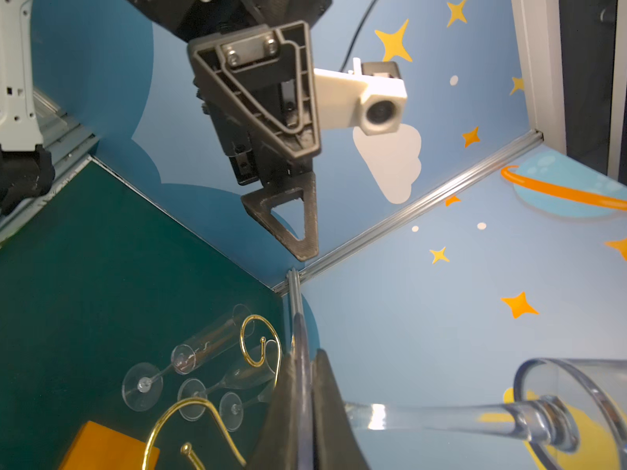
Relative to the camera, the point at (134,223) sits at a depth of 59 centimeters.
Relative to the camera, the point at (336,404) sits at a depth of 7 centimeters.
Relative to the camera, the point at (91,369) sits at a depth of 41 centimeters.
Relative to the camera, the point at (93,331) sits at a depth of 43 centimeters.
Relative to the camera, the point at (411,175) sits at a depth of 82 centimeters.
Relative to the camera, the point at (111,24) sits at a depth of 48 centimeters.
